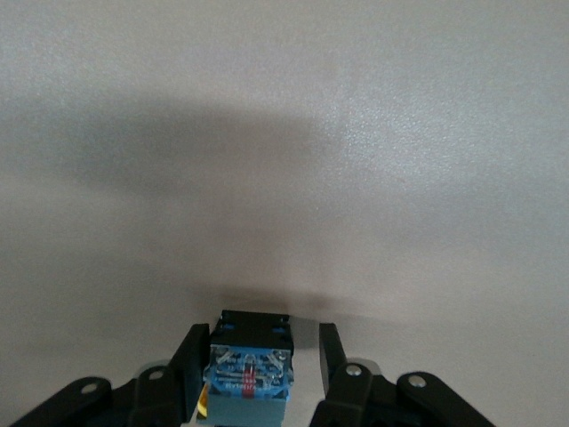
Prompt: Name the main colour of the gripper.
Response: Black

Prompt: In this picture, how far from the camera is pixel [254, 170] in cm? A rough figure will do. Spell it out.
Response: fourteen centimetres

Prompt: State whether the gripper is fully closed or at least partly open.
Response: The gripper is at least partly open.

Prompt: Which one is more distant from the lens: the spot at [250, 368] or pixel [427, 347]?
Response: pixel [427, 347]

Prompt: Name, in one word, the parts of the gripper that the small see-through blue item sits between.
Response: Fingers

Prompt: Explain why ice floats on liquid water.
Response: Ice floats because it is less dense than liquid water.

